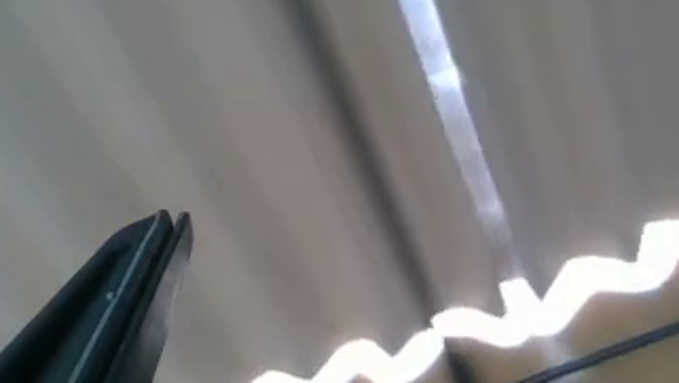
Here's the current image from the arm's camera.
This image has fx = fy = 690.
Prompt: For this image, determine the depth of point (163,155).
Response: The distance between the lens and point (163,155) is 104 cm.

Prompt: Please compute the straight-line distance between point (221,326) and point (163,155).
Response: The actual distance between point (221,326) and point (163,155) is close to 35 cm.

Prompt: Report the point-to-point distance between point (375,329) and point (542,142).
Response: Point (375,329) and point (542,142) sit about 45 cm from each other.

